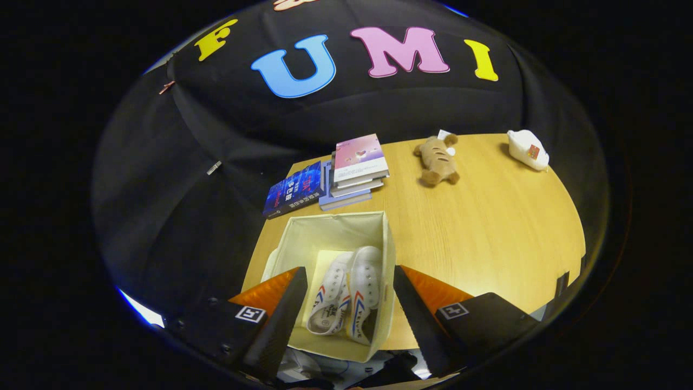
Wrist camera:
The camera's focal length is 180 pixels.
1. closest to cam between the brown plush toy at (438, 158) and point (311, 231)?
point (311, 231)
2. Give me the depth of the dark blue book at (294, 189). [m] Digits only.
0.600
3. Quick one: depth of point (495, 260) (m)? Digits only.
0.278
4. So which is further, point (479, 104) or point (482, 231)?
point (479, 104)
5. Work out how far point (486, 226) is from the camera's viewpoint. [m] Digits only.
0.346
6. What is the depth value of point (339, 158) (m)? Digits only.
0.578
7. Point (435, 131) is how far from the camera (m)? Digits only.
0.694
